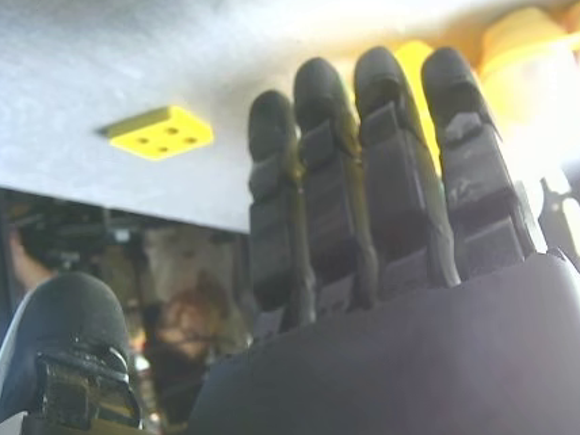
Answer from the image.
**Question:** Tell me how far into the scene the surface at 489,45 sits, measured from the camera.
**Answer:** ~21.4 centimetres

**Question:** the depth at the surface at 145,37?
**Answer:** ~17.7 centimetres

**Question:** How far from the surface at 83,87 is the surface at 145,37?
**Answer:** ~4.1 centimetres

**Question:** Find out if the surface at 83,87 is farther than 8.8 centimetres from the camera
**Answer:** yes

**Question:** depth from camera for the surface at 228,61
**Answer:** ~20.2 centimetres

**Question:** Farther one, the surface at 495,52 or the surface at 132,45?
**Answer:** the surface at 495,52

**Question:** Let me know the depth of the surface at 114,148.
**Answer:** ~25.6 centimetres

